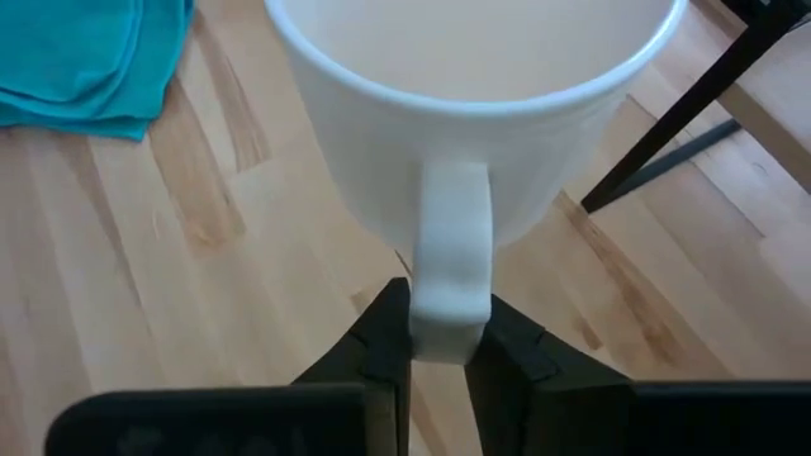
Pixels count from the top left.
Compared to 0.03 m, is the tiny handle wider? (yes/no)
no
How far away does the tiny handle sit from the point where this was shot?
0.074 m
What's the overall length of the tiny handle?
0.040 m
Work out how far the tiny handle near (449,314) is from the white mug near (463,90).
0.093 m
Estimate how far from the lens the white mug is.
0.141 m
